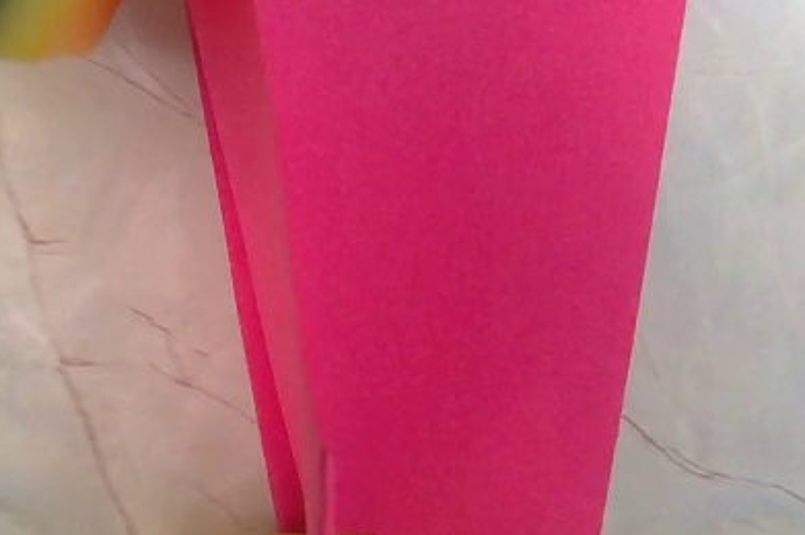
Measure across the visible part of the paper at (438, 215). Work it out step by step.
Real size ≈ 5.9 cm
Opposite edges: (221, 183), (645, 247)
Apparent size = √((645 - 221)² + (247 - 183)²) = 429 px
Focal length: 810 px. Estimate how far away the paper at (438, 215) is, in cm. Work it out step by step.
Depth = focal length × real size / apparent size = 810 × 5.9 / 429 = 11.1 cm
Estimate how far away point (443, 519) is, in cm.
10.2
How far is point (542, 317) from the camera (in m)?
0.108
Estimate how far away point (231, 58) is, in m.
0.103
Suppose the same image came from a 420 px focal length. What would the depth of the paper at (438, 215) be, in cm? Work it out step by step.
Depth = focal length × real size / apparent size = 420 × 5.9 / 429 = 5.8 cm
